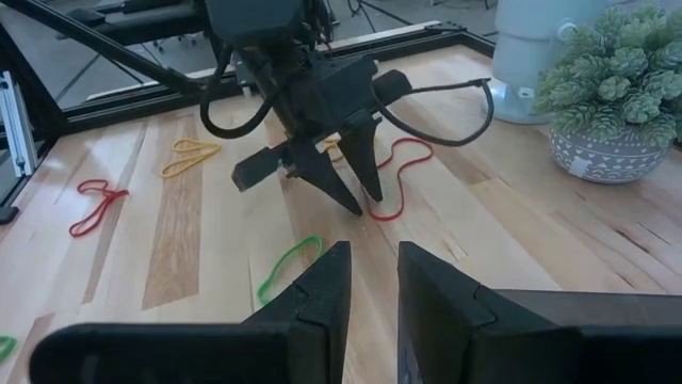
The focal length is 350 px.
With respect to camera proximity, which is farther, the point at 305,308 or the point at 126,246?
the point at 126,246

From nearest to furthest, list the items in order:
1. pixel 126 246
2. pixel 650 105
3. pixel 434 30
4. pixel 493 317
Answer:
pixel 493 317 → pixel 650 105 → pixel 126 246 → pixel 434 30

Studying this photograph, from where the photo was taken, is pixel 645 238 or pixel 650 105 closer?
pixel 650 105

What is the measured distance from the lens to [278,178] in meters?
0.395

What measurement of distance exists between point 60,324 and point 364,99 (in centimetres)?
30.2

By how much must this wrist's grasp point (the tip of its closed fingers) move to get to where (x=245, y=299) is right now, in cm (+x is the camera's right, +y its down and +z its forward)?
(-8.7, 6.5, 16.5)

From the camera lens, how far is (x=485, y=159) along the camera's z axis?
37.7 centimetres

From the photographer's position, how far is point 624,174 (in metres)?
0.302

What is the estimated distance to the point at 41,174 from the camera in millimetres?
467

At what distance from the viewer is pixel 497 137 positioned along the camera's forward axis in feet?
1.338

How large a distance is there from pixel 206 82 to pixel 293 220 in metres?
0.382

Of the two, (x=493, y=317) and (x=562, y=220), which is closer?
(x=493, y=317)

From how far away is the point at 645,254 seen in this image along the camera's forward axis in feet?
0.859

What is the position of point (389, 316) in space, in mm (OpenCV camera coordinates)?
(34, 87, 248)

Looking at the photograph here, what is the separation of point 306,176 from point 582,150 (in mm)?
246

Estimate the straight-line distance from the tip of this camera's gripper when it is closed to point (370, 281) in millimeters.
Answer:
172

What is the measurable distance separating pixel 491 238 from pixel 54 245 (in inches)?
16.67

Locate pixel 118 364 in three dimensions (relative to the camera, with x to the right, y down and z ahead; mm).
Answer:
(-24, 18, 37)

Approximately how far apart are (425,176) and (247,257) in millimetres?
197

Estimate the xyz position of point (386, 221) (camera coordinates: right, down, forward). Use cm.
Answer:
(4.1, 2.5, 32.3)

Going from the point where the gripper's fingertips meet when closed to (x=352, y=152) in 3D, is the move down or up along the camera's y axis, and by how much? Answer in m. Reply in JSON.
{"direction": "up", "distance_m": 0.058}

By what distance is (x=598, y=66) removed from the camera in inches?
10.62

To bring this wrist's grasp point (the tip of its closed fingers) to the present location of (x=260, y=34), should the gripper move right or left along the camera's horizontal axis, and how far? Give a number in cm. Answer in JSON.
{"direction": "left", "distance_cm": 6.3}

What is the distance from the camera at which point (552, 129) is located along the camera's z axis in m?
0.335

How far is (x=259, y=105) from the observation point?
21.87 inches

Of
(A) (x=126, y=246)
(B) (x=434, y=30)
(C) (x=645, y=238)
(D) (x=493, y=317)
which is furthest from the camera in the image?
(B) (x=434, y=30)

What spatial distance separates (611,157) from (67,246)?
0.517m
